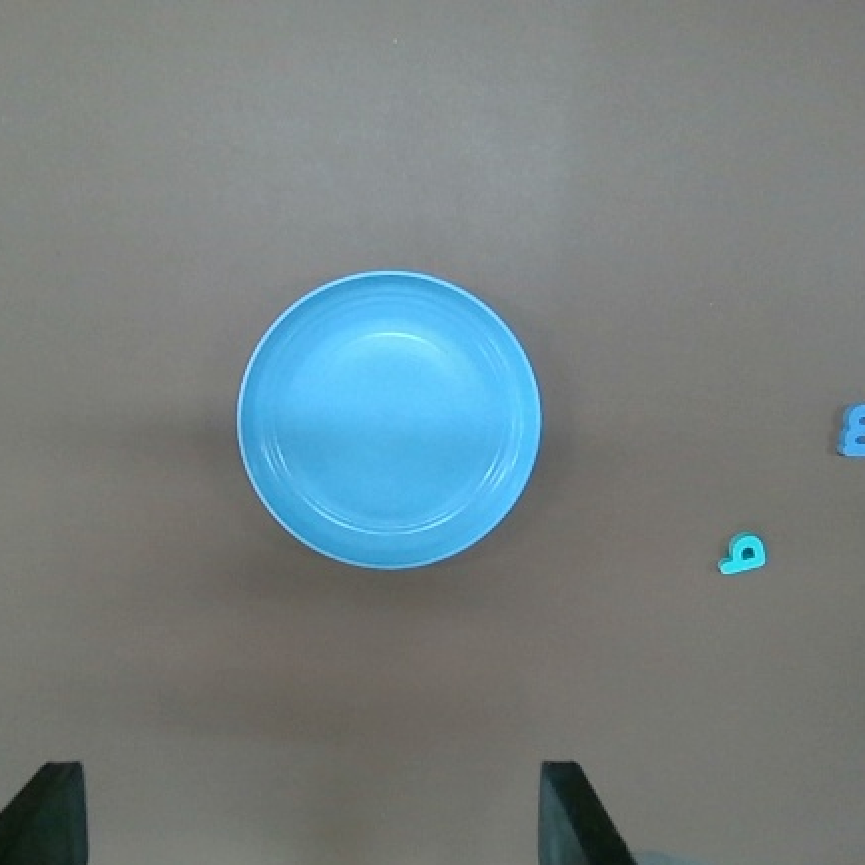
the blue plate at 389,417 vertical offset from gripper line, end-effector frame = Up 7.7 cm
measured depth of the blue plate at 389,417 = 52.0 cm
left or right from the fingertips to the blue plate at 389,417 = Right
